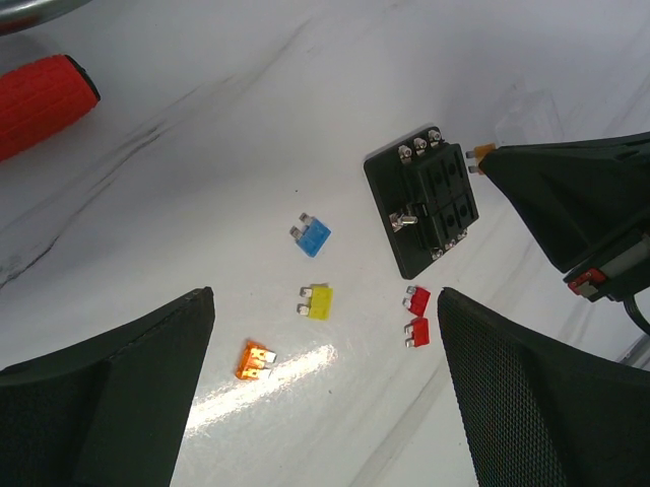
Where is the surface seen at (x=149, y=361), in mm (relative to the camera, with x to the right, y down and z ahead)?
(-45, 30, 101)

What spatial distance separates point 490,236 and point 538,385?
0.876 feet

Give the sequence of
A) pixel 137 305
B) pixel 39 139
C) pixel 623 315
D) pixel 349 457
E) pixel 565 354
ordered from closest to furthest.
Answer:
pixel 565 354
pixel 39 139
pixel 137 305
pixel 349 457
pixel 623 315

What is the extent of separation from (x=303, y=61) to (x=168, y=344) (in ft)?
0.556

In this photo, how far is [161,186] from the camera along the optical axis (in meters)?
0.180

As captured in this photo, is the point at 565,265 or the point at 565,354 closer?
the point at 565,354

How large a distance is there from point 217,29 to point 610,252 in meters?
0.213

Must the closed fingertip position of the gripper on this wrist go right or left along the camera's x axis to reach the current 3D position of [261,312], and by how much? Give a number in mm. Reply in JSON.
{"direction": "left", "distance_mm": 28}

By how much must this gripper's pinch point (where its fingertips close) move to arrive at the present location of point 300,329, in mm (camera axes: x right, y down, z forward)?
(-8, 30, 76)

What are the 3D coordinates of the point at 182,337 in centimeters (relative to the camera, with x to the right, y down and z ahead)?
(-4.4, 2.8, 12.1)

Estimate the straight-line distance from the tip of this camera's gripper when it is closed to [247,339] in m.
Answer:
0.075

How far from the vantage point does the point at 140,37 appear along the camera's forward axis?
171 millimetres

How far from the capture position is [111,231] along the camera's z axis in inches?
6.68

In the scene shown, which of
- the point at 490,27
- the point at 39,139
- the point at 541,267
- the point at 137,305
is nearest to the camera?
the point at 39,139

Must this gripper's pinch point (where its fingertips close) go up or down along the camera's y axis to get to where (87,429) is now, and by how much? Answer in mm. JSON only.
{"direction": "down", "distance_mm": 18}

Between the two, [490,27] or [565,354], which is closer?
[565,354]

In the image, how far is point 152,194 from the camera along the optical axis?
178mm

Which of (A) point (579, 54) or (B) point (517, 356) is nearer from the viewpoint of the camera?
(B) point (517, 356)

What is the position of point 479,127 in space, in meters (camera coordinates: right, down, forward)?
(0.120, -0.092, 0.307)

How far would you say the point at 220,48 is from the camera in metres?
0.191

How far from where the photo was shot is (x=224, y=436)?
20.5cm

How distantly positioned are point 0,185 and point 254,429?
0.162 metres

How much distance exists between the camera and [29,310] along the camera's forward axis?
0.509 ft

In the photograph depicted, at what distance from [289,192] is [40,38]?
0.123 metres

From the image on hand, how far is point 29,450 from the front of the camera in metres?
0.064

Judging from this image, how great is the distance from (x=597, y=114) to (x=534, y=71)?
0.131 meters

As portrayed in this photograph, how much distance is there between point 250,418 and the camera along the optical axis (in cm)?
21.2
